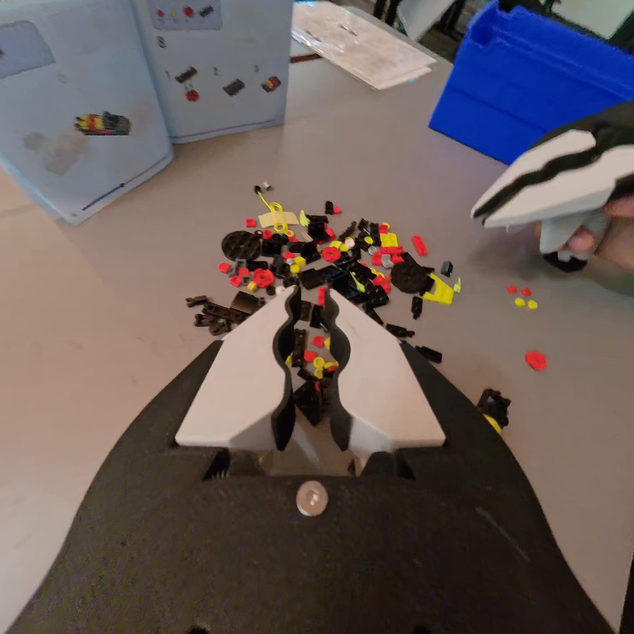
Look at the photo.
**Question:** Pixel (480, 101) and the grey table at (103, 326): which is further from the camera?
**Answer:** pixel (480, 101)

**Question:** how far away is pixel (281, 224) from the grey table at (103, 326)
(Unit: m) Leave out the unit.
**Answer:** 0.155

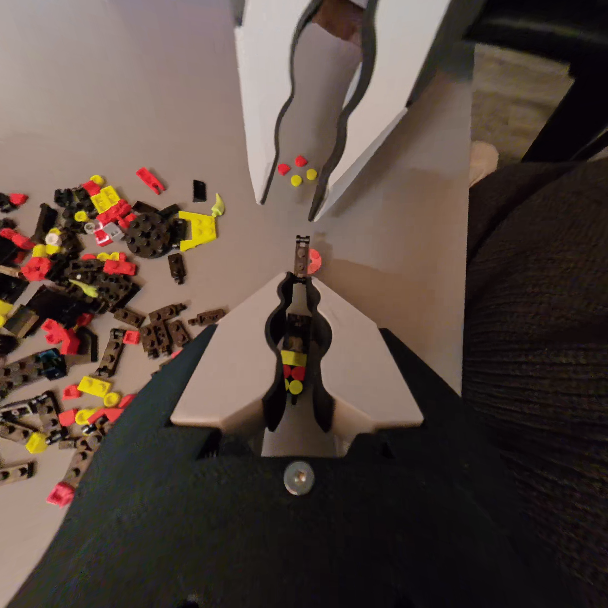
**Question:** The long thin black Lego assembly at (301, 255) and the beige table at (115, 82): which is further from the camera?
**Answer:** beige table

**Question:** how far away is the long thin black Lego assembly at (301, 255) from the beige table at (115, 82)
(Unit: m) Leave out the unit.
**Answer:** 0.227

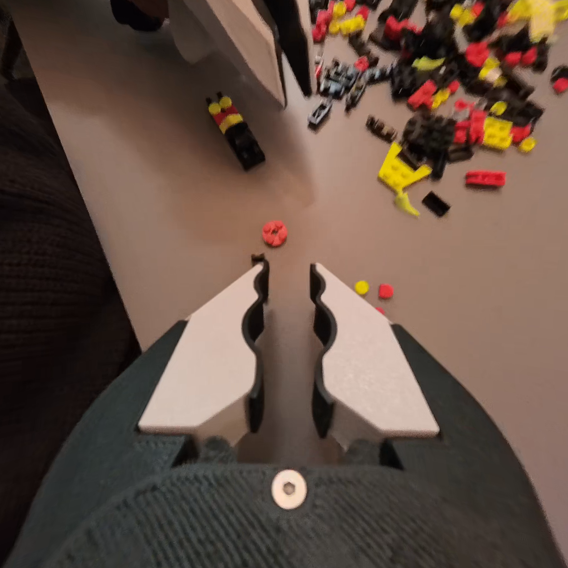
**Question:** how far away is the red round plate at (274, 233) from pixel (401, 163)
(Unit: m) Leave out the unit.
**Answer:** 0.093

